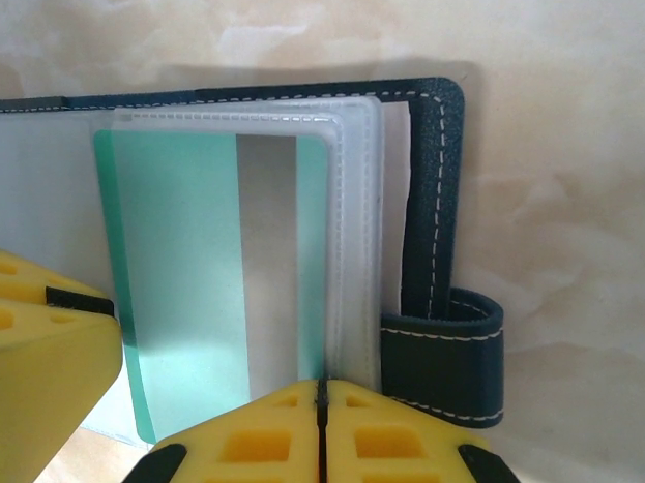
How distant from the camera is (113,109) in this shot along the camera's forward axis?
0.319ft

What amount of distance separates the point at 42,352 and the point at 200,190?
0.141ft

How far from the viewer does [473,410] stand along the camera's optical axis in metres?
0.08

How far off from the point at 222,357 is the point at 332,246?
4.2 cm

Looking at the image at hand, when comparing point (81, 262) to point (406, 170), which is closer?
point (406, 170)

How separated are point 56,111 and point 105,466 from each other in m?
0.12

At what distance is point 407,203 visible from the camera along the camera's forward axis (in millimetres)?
78

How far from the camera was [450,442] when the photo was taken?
0.06 meters

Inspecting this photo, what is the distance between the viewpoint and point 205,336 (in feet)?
0.32

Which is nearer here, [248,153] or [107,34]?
[248,153]

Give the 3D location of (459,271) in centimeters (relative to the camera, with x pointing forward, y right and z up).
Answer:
(8.4, 2.8, -0.6)

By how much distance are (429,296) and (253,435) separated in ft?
0.14

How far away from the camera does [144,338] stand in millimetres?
105

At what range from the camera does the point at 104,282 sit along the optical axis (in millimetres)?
108

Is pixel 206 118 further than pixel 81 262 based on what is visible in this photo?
No

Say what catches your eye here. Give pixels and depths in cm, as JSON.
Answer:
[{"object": "card holder", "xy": [443, 202], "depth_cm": 7.7}]

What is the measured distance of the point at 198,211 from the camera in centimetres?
9.0

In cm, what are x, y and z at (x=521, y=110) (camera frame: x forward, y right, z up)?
(7.4, 3.6, 2.4)
